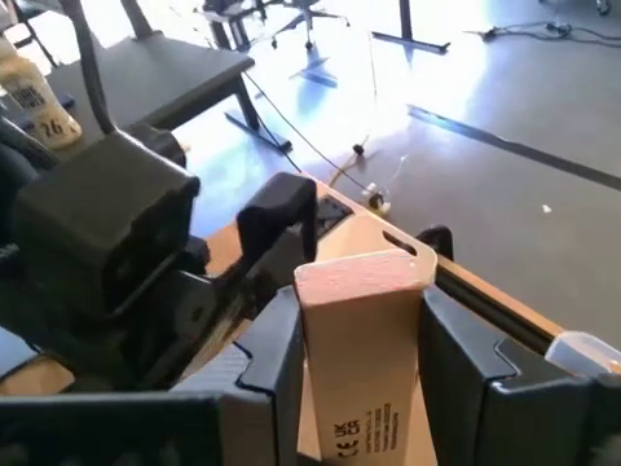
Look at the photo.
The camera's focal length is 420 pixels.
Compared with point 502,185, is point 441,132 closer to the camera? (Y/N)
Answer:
N
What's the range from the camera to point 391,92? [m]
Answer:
~2.74 m
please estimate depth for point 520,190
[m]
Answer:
~1.84 m
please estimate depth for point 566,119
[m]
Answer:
~2.09 m
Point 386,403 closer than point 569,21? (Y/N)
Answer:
Y
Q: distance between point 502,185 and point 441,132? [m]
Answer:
~0.53 m
